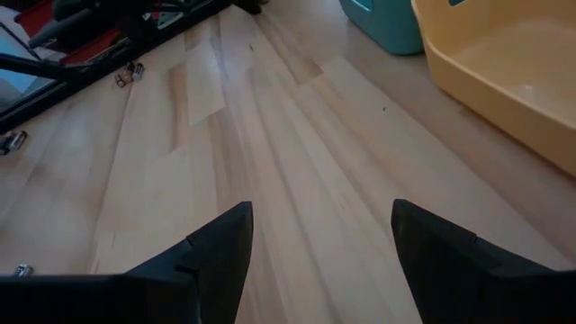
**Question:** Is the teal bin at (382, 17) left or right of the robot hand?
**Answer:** right

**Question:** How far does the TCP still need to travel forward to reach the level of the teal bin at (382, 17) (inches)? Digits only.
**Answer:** 5.4

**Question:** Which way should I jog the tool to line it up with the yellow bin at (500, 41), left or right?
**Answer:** right

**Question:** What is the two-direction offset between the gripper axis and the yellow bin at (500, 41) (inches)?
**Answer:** right 5.1, up 2.5

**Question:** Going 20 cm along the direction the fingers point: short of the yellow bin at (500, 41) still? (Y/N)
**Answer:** N

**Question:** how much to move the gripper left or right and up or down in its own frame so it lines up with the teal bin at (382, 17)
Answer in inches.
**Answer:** right 2.2, up 3.1

